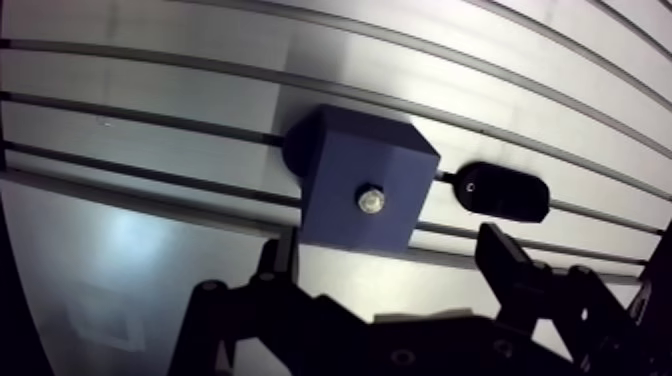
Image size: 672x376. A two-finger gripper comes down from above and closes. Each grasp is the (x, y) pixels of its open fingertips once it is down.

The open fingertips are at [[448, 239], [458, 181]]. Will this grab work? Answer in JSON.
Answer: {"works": false, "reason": "slips"}

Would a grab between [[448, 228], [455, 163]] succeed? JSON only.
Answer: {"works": false, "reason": "slips"}

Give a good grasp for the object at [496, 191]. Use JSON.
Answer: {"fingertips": [[497, 220], [512, 162]]}

